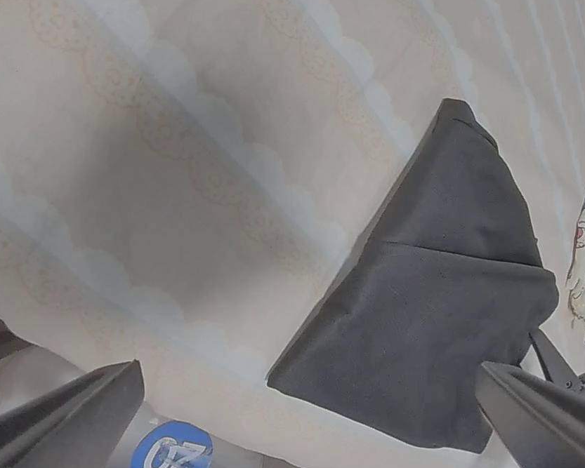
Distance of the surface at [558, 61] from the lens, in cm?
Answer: The depth is 31cm.
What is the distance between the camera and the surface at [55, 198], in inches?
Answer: About 5in from the camera.
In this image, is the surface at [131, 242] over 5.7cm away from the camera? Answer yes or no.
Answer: yes
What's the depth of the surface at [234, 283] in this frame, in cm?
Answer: 17cm or so.
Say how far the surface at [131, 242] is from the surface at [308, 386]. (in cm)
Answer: About 12cm, straight-line.
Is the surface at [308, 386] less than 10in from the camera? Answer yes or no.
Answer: yes
